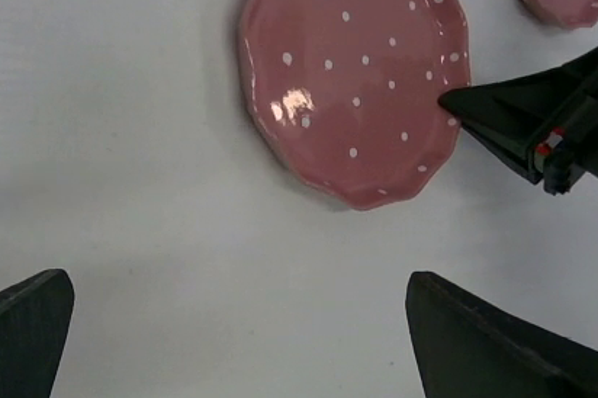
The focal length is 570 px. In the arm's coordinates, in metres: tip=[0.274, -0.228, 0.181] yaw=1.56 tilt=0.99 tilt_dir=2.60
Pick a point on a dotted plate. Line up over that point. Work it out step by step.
Dotted plate: pixel (354, 34)
Going straight down, the gripper lands at: (47, 229)
Gap right in the image: about 0.193 m
Gap up in the image: about 0.119 m
Image right, in the arm's axes = (cos(yaw), sin(yaw)) = (cos(1.56), sin(1.56)) = (0.011, 1.000)
Image up, in the arm's axes = (-sin(yaw), cos(yaw)) = (-1.000, 0.011)
Move = gap right * image right + gap up * image up = 0.193 * (0.011, 1.000) + 0.119 * (-1.000, 0.011) = (-0.117, 0.194) m
Goal = tip + move = (0.274, -0.228) + (-0.117, 0.194) = (0.157, -0.034) m
Distance to move = sqrt((-0.117)^2 + 0.194^2) = 0.227 m
Lined up already (within 0.02 m)? 0.227 >= 0.02, so no
